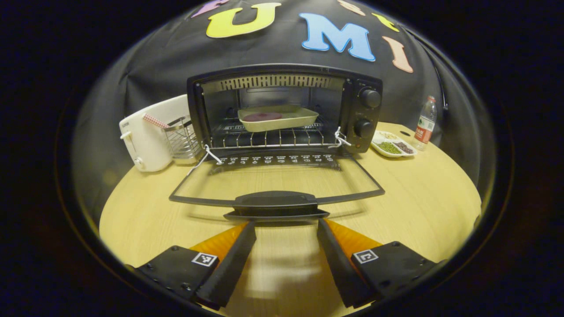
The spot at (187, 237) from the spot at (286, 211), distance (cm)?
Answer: 14.9
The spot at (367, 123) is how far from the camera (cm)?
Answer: 21.8
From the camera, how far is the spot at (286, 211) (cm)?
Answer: 14.3
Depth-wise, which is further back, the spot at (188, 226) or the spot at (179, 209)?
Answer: spot at (179, 209)
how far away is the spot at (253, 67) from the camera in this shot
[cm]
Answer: 16.2
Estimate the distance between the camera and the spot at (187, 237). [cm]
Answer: 13.6
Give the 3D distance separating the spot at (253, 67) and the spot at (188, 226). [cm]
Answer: 28.4
